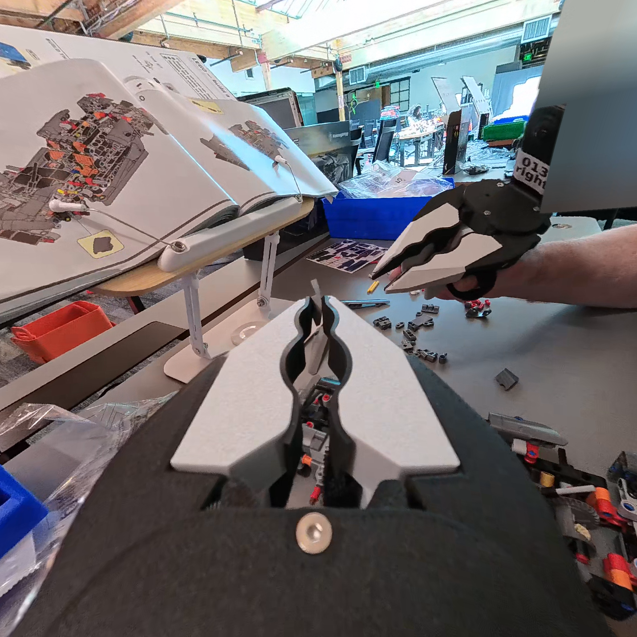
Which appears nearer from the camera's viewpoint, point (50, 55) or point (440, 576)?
point (440, 576)

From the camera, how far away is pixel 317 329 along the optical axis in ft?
1.391

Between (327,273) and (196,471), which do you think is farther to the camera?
(327,273)

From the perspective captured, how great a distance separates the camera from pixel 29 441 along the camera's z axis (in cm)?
33.5

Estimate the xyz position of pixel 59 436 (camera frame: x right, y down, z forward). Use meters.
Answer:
(-0.293, 0.134, 0.324)

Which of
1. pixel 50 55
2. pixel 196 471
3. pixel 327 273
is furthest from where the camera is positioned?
pixel 327 273

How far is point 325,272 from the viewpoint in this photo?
24.42 inches

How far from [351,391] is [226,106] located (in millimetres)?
506

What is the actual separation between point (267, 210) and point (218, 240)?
0.260ft

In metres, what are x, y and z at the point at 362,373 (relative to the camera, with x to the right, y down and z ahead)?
(0.013, 0.017, 0.087)

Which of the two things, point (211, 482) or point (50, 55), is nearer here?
point (211, 482)

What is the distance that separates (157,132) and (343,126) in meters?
0.650

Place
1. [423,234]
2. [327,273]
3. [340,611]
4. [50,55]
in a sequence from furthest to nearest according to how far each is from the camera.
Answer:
1. [327,273]
2. [50,55]
3. [423,234]
4. [340,611]

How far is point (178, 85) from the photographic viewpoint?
15.85 inches

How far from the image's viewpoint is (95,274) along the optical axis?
0.227 metres

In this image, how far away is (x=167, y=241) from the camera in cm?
26.3

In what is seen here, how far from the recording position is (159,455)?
0.210 feet

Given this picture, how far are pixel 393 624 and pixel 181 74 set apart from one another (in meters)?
0.576

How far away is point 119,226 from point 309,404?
8.85 inches

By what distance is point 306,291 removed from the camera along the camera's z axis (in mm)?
556

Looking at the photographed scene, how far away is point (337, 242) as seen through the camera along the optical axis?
2.554 feet

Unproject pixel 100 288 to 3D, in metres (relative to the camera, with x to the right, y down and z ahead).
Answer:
(-0.173, -0.023, 0.231)

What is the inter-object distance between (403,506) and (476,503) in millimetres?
14
